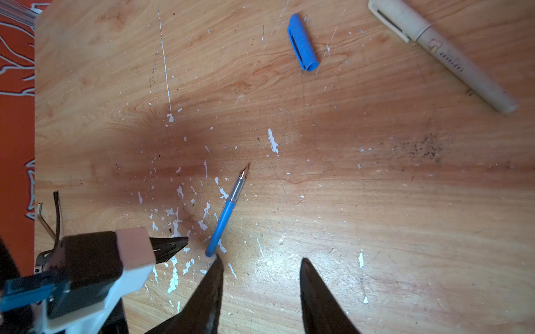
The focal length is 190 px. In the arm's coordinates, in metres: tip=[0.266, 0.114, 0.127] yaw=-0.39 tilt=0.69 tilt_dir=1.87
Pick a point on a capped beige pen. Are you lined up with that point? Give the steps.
Capped beige pen: pixel (443, 54)
Going straight down, the gripper lands at: (309, 217)
Gap right in the image ≈ 0.107 m
Gap up in the image ≈ 0.129 m
Image right, in the arm's axes = (cos(yaw), sin(yaw)) = (cos(-0.39), sin(-0.39)) = (0.925, -0.380)
Image up, in the arm's axes = (-sin(yaw), cos(yaw)) = (0.380, 0.925)
Move = gap right × image right + gap up × image up = 0.107 × (0.925, -0.380) + 0.129 × (0.380, 0.925) = (0.148, 0.079) m
Target = tip + move = (0.266, 0.114) + (0.148, 0.079) = (0.414, 0.193) m
Distance to move = √(0.148² + 0.079²) = 0.168 m
Lined up (within 0.02 m)? 0.168 ≥ 0.02, so no
